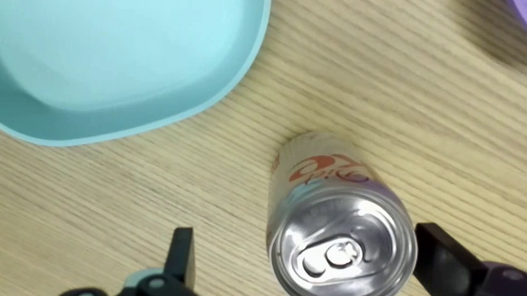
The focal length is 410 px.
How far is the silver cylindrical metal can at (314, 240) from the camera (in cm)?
14.6
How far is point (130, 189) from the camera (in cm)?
27.0
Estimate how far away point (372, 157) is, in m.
0.24
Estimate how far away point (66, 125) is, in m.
0.24
